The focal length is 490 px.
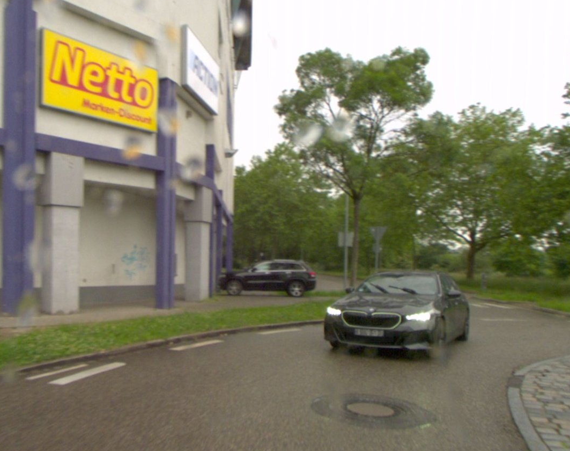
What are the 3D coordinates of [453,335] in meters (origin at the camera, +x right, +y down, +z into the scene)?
(2.89, 2.04, 9.71)

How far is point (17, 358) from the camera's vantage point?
22.0 feet

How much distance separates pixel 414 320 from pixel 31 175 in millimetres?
8719

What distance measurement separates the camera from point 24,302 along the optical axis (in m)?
10.4

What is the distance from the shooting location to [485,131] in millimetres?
38816

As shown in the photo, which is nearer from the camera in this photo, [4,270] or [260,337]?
[260,337]

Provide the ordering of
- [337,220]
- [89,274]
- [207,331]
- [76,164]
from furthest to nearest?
1. [337,220]
2. [89,274]
3. [76,164]
4. [207,331]

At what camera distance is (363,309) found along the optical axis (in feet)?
30.3

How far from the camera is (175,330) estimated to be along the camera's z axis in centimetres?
1025

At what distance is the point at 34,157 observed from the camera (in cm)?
1084

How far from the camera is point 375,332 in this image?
29.7 feet

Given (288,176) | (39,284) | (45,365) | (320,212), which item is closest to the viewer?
(45,365)

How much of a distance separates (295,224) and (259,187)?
6164 mm

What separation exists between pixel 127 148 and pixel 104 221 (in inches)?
112

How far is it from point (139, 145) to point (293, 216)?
1607 inches

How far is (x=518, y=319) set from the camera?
17778 mm

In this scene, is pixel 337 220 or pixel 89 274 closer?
pixel 89 274

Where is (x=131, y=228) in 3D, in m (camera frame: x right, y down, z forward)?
(-5.58, 0.10, 16.63)

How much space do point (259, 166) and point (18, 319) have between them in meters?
45.7

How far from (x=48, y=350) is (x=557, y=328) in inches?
546

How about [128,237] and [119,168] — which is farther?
[128,237]

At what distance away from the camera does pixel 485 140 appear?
40.2 metres

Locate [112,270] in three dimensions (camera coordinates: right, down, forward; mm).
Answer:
(-5778, 1450, 15196)
